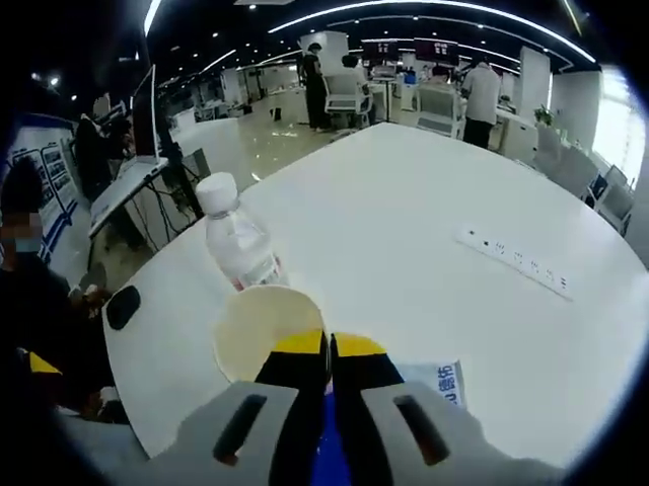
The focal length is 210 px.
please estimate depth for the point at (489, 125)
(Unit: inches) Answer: The depth of the point at (489, 125) is 63.3 in.
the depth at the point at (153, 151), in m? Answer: From where the picture was taken, the point at (153, 151) is about 0.341 m away.
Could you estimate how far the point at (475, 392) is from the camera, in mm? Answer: Along the camera's viewing axis, the point at (475, 392) is 147 mm out.
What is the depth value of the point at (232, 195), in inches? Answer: The distance between the lens and the point at (232, 195) is 5.9 in.
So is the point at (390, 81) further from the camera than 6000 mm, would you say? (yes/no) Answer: No
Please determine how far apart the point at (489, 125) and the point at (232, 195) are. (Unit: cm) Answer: The direct distance between the point at (489, 125) and the point at (232, 195) works out to 265.4 cm.
